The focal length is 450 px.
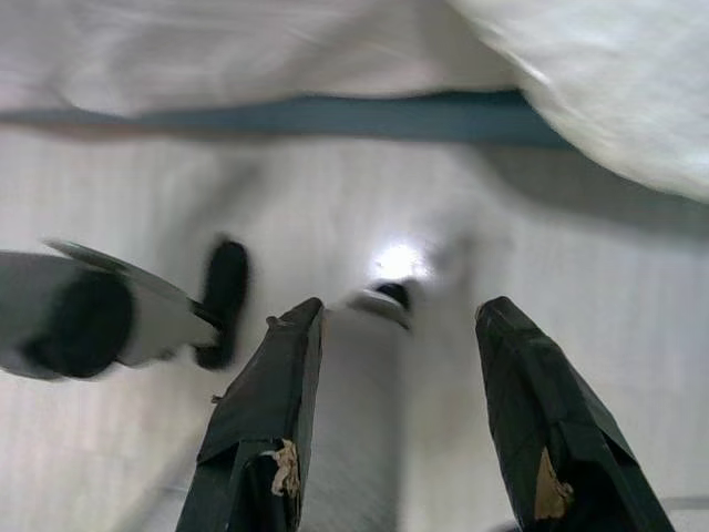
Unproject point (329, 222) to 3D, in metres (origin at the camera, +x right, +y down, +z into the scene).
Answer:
(-0.037, -0.060, 0.662)

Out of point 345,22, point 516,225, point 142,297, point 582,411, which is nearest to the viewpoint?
point 582,411

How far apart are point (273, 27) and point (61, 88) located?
31.2cm

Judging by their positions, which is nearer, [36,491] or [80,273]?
[80,273]

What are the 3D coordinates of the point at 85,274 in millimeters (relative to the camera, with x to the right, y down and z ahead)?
(-206, 9, 344)

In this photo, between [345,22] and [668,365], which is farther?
[668,365]

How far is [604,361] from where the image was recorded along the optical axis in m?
0.605

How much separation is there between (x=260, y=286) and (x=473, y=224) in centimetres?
32.5

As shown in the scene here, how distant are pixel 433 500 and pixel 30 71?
2.387 ft

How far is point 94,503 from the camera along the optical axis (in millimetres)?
747

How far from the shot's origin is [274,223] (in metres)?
0.677

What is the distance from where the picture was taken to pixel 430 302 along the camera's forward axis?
0.636 metres

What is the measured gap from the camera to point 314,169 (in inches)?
26.15

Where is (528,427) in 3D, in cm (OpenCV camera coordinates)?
(2.8, 2.6, 7.2)

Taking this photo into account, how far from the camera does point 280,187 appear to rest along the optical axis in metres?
0.674

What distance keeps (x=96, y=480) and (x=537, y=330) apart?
2.878 ft

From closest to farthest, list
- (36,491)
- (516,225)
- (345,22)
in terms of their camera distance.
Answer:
1. (345,22)
2. (516,225)
3. (36,491)

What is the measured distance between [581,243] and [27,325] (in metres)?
0.612

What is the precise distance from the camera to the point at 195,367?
0.708 meters

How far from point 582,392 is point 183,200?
2.320 ft

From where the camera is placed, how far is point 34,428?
76.7cm

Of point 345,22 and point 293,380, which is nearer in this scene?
point 293,380

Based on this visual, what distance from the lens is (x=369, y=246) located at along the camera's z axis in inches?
25.69
